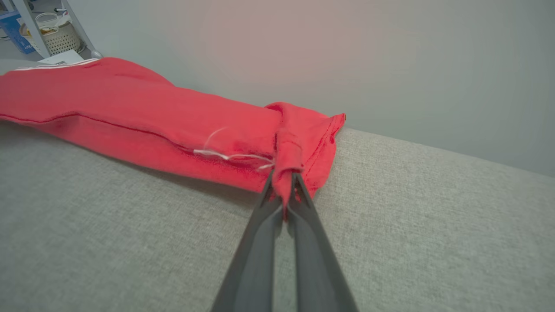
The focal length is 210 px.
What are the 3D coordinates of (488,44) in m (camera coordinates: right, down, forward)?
(0.248, -0.129, 0.236)

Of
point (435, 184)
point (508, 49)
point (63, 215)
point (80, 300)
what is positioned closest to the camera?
point (80, 300)

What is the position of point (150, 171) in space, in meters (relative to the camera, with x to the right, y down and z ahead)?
(-0.090, 0.012, 0.151)

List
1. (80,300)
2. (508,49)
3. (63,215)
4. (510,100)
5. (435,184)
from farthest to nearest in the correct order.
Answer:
1. (510,100)
2. (508,49)
3. (435,184)
4. (63,215)
5. (80,300)

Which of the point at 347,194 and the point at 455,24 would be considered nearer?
the point at 347,194

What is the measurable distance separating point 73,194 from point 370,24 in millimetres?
344

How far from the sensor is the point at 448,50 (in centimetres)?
25.6

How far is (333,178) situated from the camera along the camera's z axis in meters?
0.16

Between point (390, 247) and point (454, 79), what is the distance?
275 mm

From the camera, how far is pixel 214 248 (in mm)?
120

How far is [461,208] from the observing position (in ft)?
0.47

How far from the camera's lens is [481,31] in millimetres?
230

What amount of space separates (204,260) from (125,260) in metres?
0.04

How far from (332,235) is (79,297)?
0.14 meters

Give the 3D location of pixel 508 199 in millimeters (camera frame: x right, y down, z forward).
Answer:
(171, 33, 149)

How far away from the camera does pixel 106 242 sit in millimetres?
118

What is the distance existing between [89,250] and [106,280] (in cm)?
2.2

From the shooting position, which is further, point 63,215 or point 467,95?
point 467,95

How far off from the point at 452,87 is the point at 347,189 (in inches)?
10.23

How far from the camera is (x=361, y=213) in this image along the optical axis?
0.454 feet

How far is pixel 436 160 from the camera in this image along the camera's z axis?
0.17 meters

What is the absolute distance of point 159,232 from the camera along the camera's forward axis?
0.407ft

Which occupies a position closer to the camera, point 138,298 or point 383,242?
point 138,298
